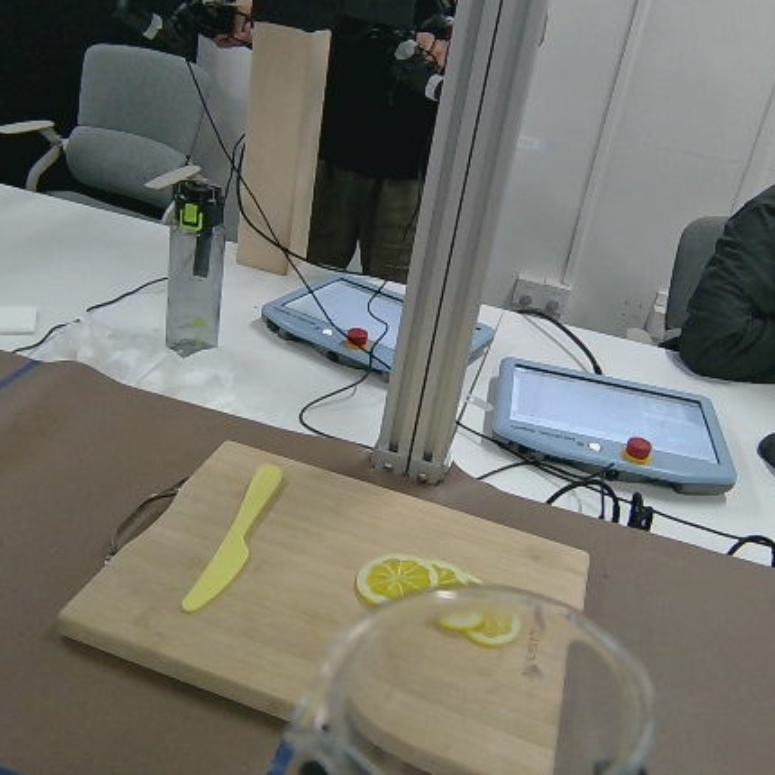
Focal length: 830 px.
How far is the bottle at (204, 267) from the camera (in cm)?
105.3
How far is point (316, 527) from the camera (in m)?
0.657
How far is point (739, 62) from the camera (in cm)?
229.8
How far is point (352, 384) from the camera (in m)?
1.115
